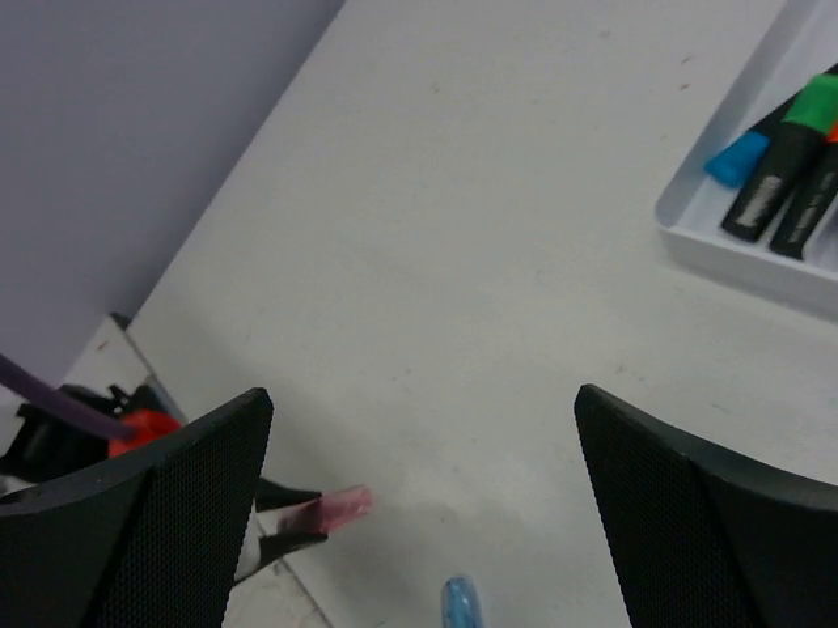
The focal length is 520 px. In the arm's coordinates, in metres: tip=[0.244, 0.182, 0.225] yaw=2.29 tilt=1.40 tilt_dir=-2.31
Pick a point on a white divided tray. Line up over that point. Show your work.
White divided tray: at (799, 49)
Spot straight below the gripper: (622, 494)
Error right in the image: about 0.171 m
Error up in the image: about 0.282 m
Image right, in the arm's axes = (cos(yaw), sin(yaw)) = (cos(2.29), sin(2.29)) = (-0.659, 0.752)
Image up, in the arm's axes = (-sin(yaw), cos(yaw)) = (-0.752, -0.659)
Move = error right * image right + error up * image up = 0.171 * (-0.659, 0.752) + 0.282 * (-0.752, -0.659) = (-0.325, -0.057) m
New position = tip + move = (0.244, 0.182) + (-0.325, -0.057) = (-0.081, 0.125) m
Distance to move = sqrt((-0.325)^2 + (-0.057)^2) = 0.330 m
Lined up before the move (within 0.02 m)? 0.330 >= 0.02, so no
